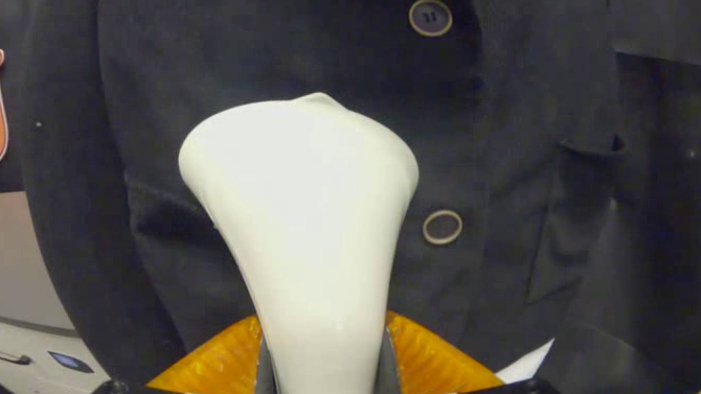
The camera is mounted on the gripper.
What's the camera's distance to pixel x=513, y=54?
=> 157 millimetres
how far apart pixel x=513, y=54 and pixel x=450, y=354
=> 173 millimetres
Determine whether pixel x=497, y=172 is positioned at a distance of less than 400 millimetres from the camera.
=> yes
